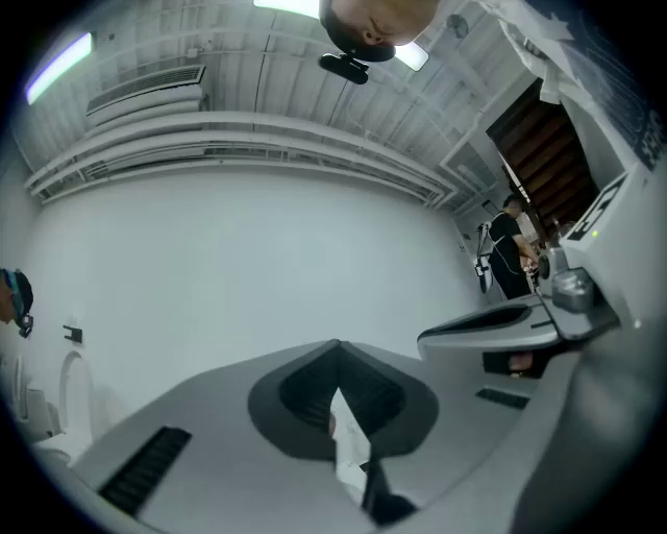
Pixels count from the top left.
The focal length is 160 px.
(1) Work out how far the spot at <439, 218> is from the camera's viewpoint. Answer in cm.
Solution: 238
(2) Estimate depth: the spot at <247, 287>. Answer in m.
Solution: 0.87
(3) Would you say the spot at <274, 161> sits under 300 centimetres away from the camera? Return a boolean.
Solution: True
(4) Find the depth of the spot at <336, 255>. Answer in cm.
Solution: 121
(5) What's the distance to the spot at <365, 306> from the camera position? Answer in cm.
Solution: 112
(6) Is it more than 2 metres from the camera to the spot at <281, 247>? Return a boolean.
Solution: False
